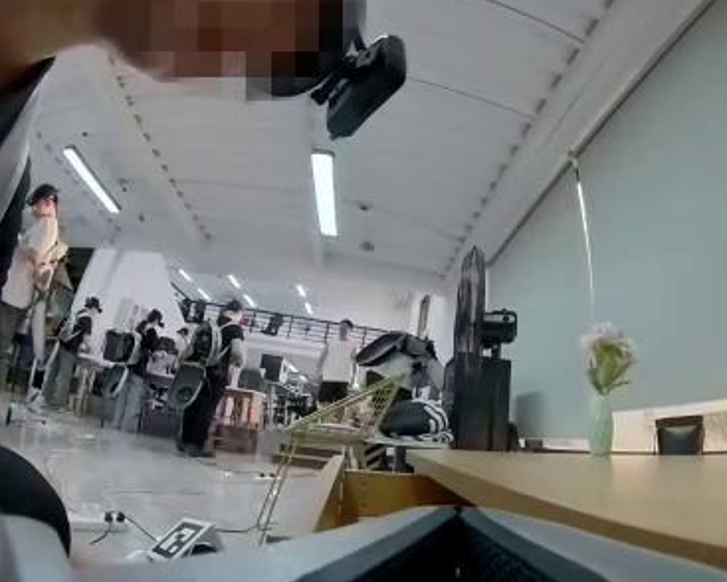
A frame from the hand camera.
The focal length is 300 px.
### Can you tell if the spot at pixel (692, 214) is closer to the camera than the flower at (603, 387)? (Y/N)
Write 'can't see it' for anything that's not in the picture.
N

### Is the spot at pixel (343, 151) nearer to the camera than the spot at pixel (420, 224), or the other way round?
the spot at pixel (343, 151)

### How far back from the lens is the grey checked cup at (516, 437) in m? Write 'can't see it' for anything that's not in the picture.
can't see it

